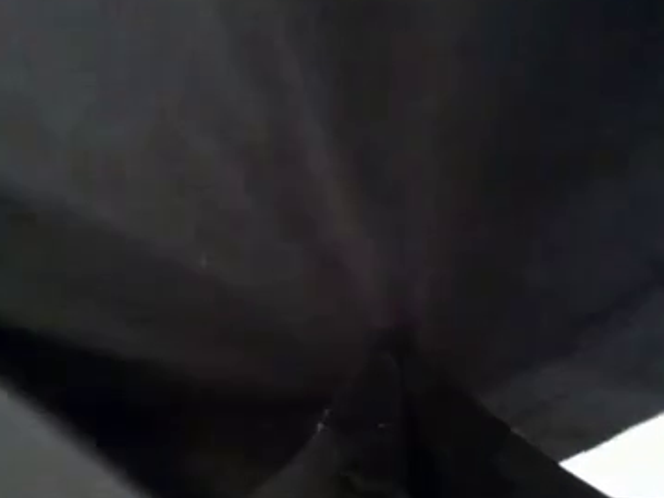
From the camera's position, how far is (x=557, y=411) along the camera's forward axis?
4.84 inches

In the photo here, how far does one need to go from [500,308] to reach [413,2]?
56 mm

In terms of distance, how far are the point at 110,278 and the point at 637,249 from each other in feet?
0.320

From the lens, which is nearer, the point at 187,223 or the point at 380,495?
the point at 380,495

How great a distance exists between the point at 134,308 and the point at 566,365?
0.086 meters

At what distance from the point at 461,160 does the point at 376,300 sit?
0.030m

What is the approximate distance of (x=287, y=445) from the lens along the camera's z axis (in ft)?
0.417

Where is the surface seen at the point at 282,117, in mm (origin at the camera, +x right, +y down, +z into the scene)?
(-8, -21, 100)

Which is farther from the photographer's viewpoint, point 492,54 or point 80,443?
point 80,443

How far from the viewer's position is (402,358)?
0.101 meters

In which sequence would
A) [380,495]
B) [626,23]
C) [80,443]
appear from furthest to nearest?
[80,443]
[626,23]
[380,495]

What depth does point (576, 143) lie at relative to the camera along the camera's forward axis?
0.100 m

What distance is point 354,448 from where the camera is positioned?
68 mm

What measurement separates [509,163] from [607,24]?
2.5cm

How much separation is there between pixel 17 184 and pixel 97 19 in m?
0.033

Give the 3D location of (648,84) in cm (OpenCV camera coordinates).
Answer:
(5.0, -2.6, 9.6)

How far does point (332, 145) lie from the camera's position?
10.1cm

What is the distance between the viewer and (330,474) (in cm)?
6.2

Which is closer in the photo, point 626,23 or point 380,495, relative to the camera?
point 380,495

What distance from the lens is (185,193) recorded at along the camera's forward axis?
10.5 cm

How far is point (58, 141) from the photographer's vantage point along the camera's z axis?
102 millimetres

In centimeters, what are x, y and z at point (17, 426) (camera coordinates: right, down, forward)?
(-6.9, 3.9, 12.8)

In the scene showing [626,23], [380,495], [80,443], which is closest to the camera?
[380,495]
